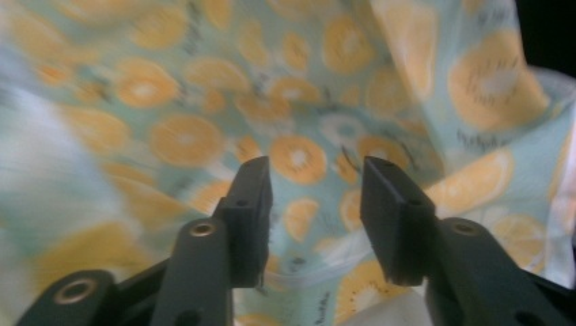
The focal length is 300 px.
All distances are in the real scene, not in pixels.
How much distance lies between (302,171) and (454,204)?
9.9cm

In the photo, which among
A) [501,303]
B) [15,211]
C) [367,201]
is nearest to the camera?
[501,303]

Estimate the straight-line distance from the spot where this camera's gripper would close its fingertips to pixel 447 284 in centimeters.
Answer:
5.8

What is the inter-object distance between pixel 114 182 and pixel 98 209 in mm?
20

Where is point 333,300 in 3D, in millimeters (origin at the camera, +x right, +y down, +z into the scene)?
(25, 75, 161)

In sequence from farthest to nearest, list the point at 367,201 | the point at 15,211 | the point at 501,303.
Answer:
the point at 15,211
the point at 367,201
the point at 501,303

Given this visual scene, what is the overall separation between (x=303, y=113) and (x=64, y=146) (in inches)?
6.60

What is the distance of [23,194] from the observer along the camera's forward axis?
0.494 feet

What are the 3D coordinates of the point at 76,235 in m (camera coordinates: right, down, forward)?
(-0.108, 0.037, 0.150)

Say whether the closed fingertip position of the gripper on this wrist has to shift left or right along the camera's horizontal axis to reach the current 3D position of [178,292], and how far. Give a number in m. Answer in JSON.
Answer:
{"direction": "left", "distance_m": 0.029}

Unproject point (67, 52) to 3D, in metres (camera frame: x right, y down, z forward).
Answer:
(-0.147, -0.074, 0.194)

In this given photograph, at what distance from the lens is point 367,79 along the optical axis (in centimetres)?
25.2

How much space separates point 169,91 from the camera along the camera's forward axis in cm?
21.1

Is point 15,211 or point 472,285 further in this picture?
point 15,211

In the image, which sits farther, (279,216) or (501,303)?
(279,216)

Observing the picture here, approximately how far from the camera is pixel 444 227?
0.07 metres

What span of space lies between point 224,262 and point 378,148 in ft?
0.70

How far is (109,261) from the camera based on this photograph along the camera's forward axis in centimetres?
14.8

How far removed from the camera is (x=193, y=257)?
2.42 inches

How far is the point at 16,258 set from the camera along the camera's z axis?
134 millimetres

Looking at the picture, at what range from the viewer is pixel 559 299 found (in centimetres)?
6.0

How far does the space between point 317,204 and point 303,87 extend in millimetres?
101

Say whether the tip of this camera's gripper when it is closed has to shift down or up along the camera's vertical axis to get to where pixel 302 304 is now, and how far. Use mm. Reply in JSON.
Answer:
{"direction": "down", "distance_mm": 68}

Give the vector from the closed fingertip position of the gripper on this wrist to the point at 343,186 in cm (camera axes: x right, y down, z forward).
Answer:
(3.0, 1.0, 10.1)

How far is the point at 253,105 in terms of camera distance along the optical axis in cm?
23.5

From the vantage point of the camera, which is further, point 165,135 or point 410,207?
point 165,135

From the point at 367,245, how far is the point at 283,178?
0.232 ft
